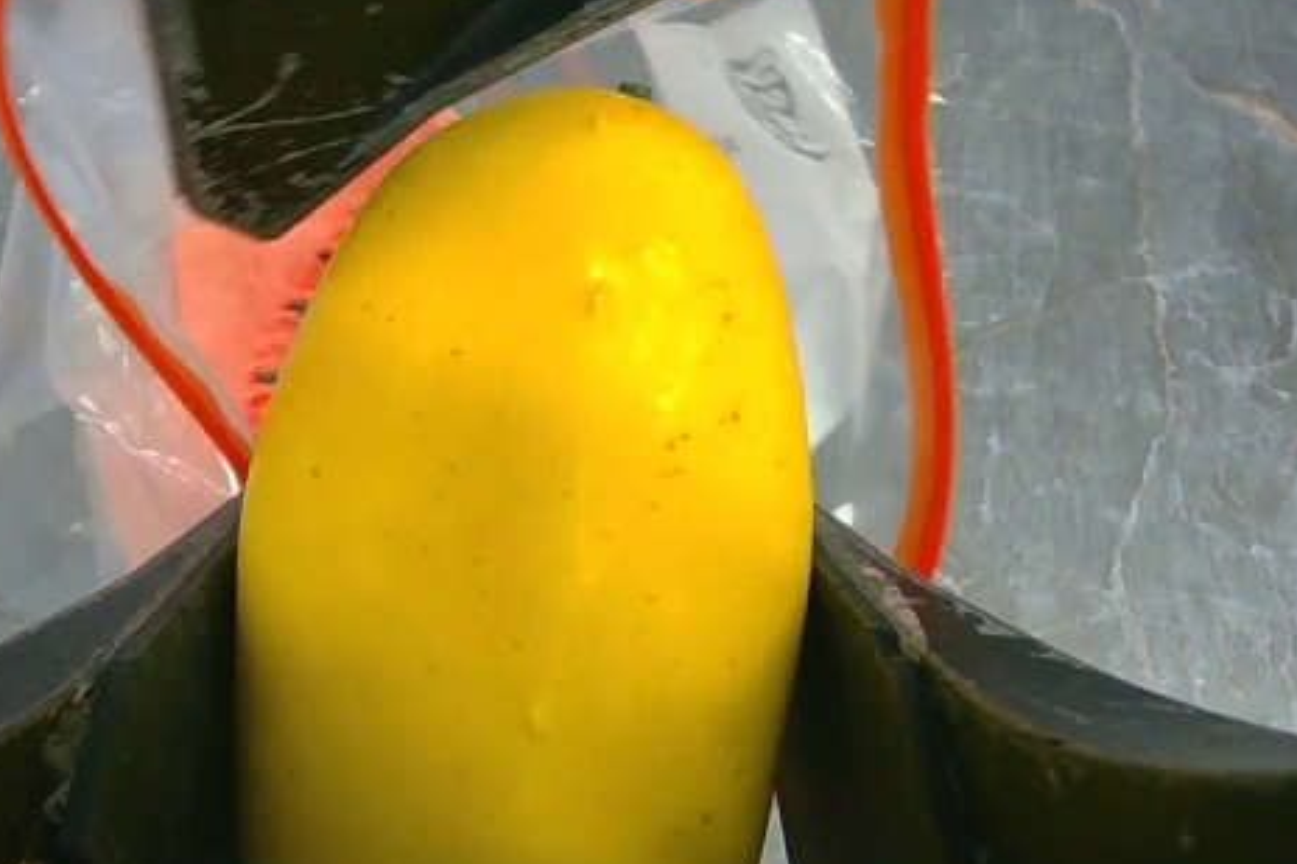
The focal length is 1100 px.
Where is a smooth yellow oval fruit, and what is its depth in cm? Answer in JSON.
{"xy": [526, 535], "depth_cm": 9.1}
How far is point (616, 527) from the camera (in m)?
0.092
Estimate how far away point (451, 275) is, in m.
0.097
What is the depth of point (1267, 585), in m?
0.304
